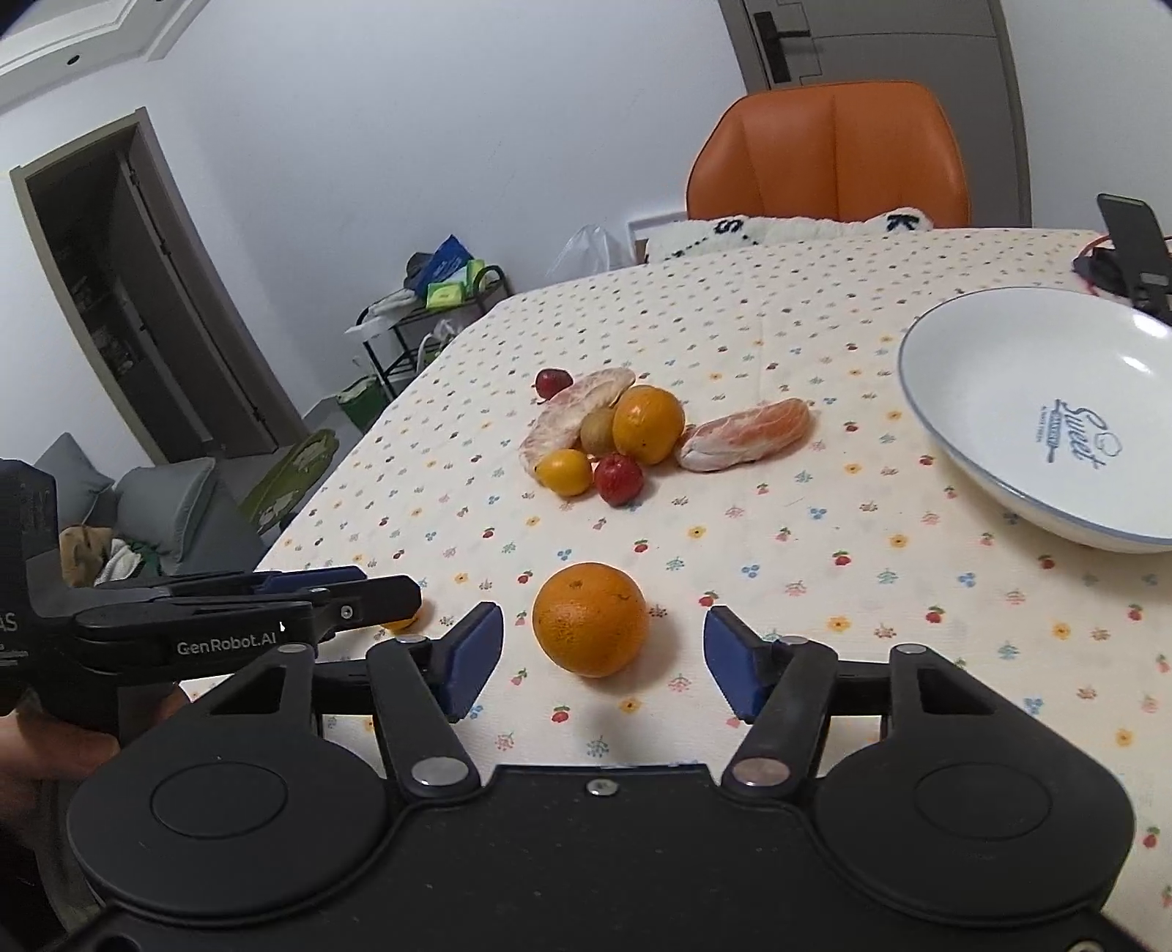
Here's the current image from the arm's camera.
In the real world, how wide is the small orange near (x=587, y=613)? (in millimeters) 41
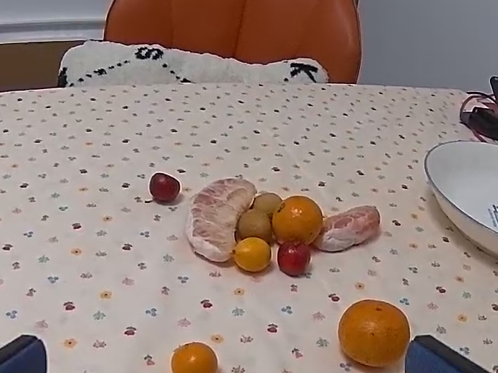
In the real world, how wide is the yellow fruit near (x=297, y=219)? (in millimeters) 37
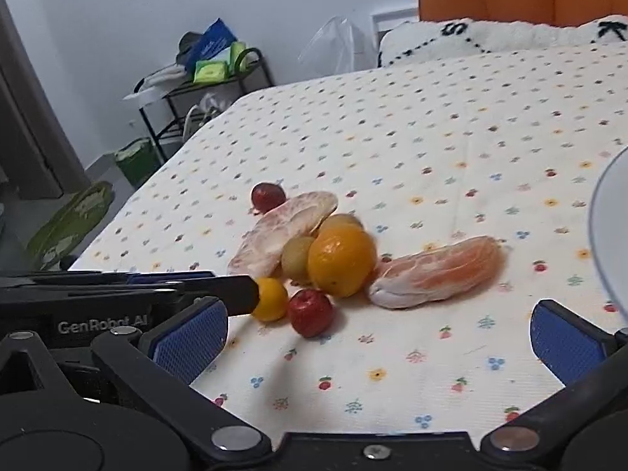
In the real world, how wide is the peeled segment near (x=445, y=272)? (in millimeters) 25
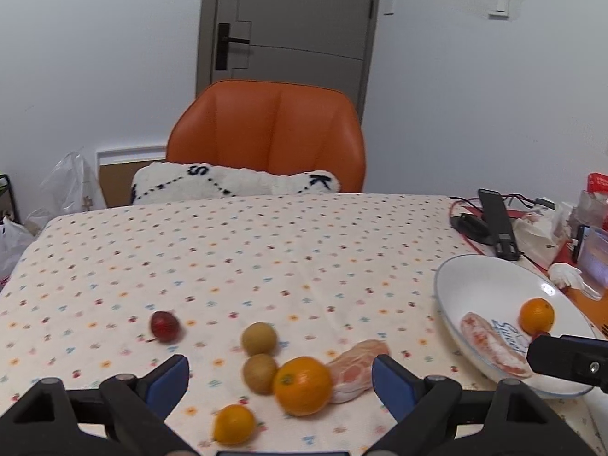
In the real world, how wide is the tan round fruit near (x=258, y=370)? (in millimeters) 22
